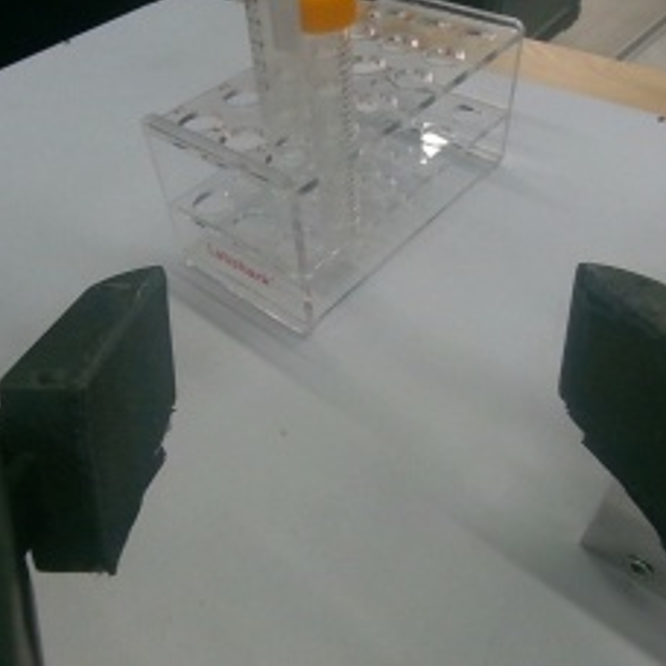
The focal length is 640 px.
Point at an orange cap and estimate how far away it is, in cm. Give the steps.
Pixel: (322, 13)
Endpoints: (302, 4), (354, 4)
Apparent size = 354 - 302 = 52 px
Real size ~ 1.6 cm
Depth = focal length * real size / apparent size = 640 * 1.6 / 52 = 19.7 cm
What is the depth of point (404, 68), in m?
0.267
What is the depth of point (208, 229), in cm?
26.3
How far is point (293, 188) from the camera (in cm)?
21.1
